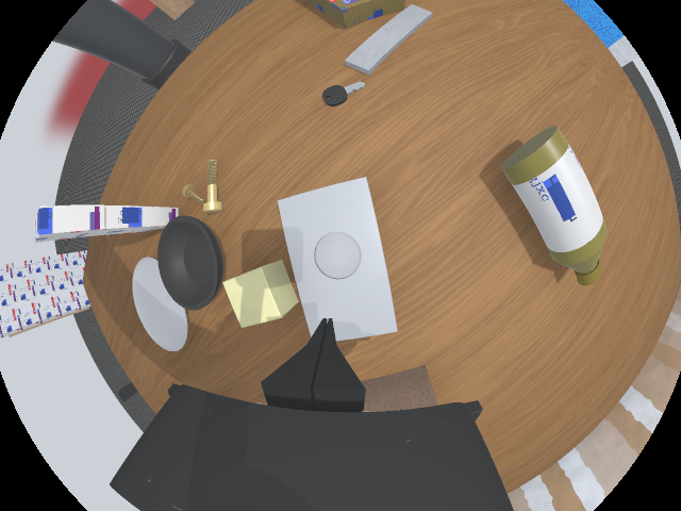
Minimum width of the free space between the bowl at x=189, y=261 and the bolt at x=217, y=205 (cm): 0.9
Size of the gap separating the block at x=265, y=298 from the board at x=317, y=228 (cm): 0.6
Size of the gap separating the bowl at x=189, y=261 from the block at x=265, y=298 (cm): 1.4
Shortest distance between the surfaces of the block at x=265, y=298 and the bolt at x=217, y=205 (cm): 6.4
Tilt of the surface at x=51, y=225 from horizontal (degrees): 90
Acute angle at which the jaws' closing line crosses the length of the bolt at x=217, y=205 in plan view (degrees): 85
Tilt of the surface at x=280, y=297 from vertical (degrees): 0
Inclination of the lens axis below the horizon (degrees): 79
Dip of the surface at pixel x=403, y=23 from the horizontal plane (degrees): 0
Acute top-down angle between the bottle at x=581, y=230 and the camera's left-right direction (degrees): 49
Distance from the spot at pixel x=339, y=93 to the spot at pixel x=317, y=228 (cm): 12.4
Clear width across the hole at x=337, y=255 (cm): 3.7
